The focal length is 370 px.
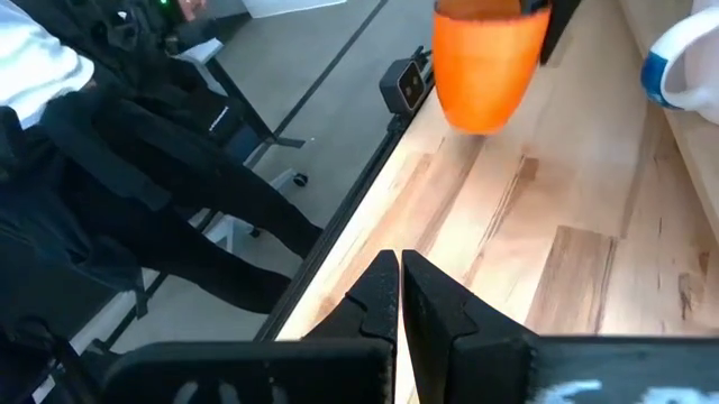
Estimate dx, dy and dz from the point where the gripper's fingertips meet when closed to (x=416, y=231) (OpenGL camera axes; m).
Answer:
(0.035, -0.007, -0.223)

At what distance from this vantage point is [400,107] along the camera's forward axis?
41.2 cm

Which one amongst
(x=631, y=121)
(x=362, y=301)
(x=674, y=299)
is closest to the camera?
(x=362, y=301)

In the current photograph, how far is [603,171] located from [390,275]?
0.936 ft

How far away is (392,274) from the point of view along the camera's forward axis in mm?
86

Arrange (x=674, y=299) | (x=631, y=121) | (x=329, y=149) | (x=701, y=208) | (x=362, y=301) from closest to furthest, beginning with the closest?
(x=362, y=301) → (x=674, y=299) → (x=701, y=208) → (x=631, y=121) → (x=329, y=149)

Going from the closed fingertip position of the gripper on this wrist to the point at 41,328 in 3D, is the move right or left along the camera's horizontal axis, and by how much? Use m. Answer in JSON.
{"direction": "left", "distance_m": 0.381}

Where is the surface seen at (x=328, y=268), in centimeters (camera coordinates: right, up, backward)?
(-3.5, -6.2, -34.6)

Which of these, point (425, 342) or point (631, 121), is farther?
point (631, 121)

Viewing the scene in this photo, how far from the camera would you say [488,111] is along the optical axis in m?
0.297

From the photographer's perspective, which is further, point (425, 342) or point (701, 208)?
point (701, 208)

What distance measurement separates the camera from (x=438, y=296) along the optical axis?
0.075m

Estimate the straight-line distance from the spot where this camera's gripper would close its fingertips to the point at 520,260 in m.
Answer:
0.202

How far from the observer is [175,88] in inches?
52.14

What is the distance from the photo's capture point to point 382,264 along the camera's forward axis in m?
0.092

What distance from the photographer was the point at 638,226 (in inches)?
10.22

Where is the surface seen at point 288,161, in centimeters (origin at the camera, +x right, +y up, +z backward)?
(-40.7, 22.4, -192.7)

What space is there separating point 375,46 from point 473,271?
7.390ft

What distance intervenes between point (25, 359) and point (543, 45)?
1.894 feet

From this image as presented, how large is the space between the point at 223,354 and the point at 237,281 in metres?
1.164

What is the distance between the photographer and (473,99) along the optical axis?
28.9 centimetres

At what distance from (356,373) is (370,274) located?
50 millimetres

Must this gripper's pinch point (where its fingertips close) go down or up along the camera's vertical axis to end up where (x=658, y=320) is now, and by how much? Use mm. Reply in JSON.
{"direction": "down", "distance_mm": 53}

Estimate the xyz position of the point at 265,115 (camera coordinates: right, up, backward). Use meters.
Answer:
(-0.636, 0.564, -2.327)

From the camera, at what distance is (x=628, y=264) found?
24.7cm

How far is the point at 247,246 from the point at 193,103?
2.128 ft

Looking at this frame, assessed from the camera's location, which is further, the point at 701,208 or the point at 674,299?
the point at 701,208
